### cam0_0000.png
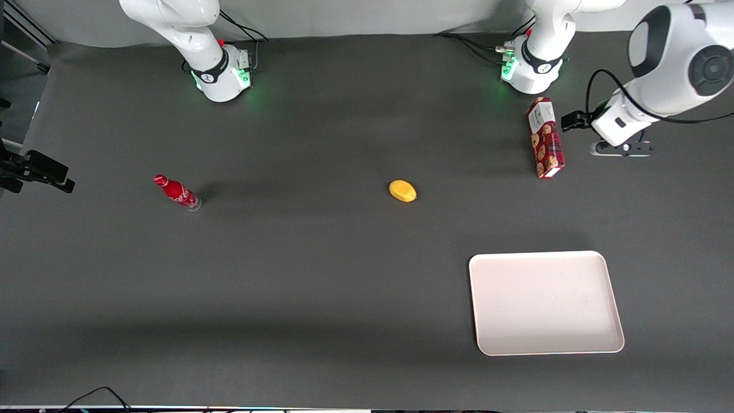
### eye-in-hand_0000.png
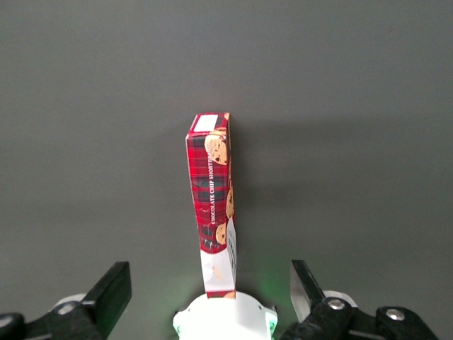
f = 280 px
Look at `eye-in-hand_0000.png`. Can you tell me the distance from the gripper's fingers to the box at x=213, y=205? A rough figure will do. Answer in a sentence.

Distance is 137 mm.

